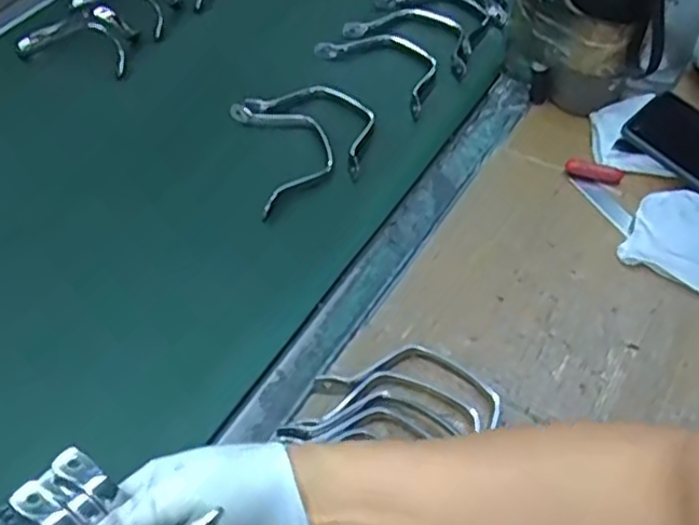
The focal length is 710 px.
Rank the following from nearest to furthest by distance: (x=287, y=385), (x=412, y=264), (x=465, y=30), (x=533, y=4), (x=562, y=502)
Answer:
(x=562, y=502) < (x=287, y=385) < (x=412, y=264) < (x=533, y=4) < (x=465, y=30)

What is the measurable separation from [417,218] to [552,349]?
0.521 ft

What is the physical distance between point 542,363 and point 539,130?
0.837 feet

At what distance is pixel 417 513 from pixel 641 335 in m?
0.26

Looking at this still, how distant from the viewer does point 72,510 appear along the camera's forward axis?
359 millimetres

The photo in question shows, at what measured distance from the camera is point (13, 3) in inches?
32.18

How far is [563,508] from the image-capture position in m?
0.35

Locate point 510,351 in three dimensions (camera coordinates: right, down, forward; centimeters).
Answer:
(12.0, 6.6, 52.9)

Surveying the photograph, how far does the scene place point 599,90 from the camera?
671mm

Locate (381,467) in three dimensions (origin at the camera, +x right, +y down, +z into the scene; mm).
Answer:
(17, 107, 373)

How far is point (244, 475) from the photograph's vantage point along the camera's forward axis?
1.207 ft

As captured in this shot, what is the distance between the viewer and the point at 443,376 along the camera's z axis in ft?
1.69

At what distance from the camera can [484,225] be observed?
610 mm

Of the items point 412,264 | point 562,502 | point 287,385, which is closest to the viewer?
point 562,502

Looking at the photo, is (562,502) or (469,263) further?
(469,263)

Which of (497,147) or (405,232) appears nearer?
(405,232)

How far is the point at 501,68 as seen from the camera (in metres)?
0.72

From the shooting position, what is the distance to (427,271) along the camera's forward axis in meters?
0.58

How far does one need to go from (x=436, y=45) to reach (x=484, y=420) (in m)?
0.42

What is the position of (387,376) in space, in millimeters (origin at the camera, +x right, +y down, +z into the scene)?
(27, 80, 500)

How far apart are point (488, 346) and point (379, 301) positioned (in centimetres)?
9.0

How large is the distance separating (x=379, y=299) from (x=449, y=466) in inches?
8.15

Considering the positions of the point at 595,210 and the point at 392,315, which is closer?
the point at 392,315
